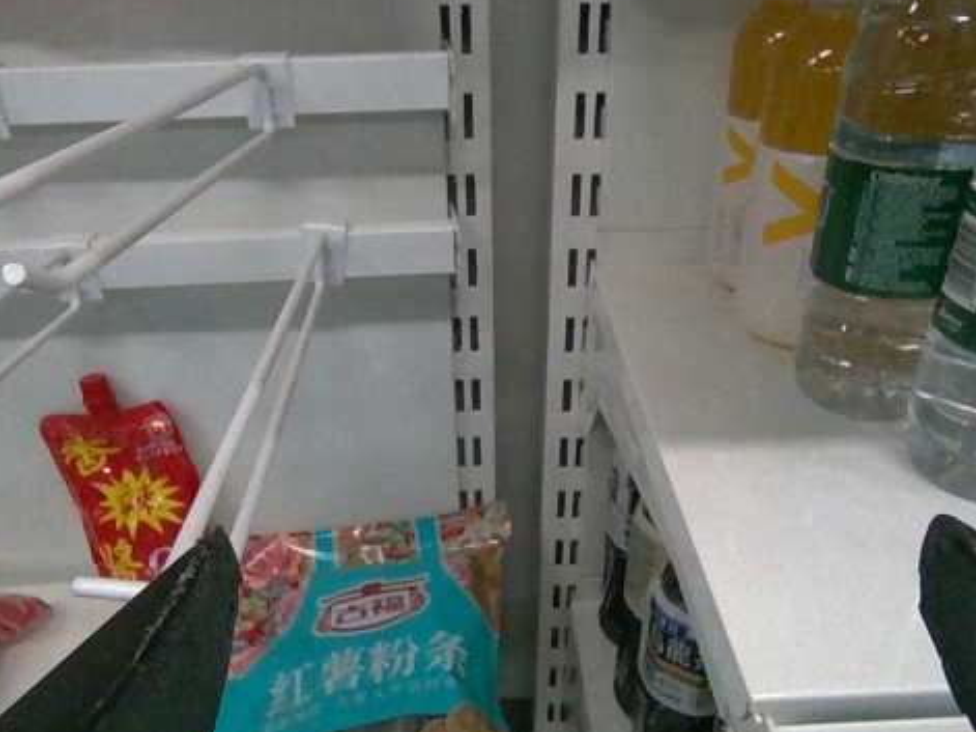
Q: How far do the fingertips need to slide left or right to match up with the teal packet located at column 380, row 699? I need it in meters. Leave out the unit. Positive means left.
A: 0.076
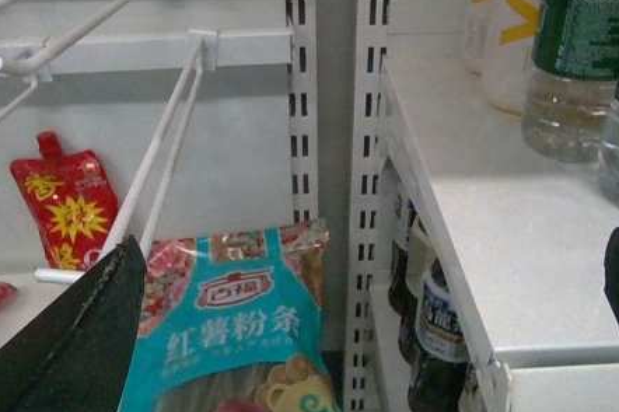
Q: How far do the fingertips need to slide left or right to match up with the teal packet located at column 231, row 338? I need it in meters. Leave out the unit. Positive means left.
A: 0.085
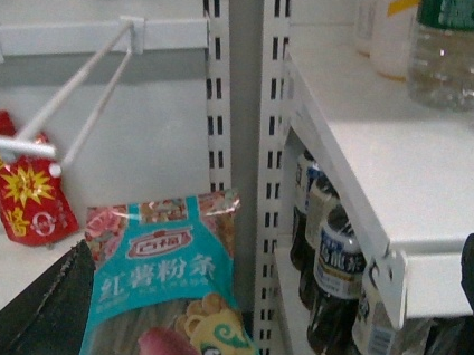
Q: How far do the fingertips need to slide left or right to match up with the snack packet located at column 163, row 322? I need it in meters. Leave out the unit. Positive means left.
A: 0.072
